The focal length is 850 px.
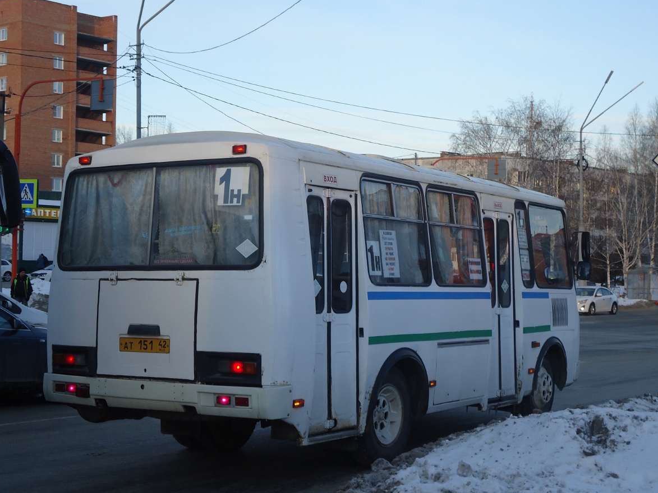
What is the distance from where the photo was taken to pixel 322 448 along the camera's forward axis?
28.5 ft

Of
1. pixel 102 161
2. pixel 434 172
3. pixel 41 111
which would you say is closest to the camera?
pixel 102 161

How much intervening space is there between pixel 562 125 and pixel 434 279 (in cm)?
5231

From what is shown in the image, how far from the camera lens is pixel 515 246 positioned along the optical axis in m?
10.1

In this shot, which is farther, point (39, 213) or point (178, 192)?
point (39, 213)

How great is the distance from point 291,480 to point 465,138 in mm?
56317

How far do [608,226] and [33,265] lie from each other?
140 ft

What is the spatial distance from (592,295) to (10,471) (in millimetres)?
37075

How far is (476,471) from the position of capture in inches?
242

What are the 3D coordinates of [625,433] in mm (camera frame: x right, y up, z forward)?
(2318, -1469, 6706)

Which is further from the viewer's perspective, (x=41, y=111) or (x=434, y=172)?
(x=41, y=111)

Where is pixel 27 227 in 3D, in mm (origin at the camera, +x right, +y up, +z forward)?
(-20695, 1291, 58335)

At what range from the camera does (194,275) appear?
660cm

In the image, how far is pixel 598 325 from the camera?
32976mm

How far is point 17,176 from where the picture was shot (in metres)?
6.26

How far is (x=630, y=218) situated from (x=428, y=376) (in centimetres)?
5896

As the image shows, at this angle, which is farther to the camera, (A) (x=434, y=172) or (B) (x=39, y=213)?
(B) (x=39, y=213)

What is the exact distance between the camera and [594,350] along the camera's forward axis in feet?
70.8

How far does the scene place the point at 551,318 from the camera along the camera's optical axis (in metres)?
10.8

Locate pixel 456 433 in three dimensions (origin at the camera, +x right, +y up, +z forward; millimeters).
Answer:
(1266, -1852, 8462)

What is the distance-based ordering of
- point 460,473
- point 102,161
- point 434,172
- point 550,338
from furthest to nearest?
point 550,338, point 434,172, point 102,161, point 460,473

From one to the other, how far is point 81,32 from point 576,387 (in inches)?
2910

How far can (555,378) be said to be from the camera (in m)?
11.0
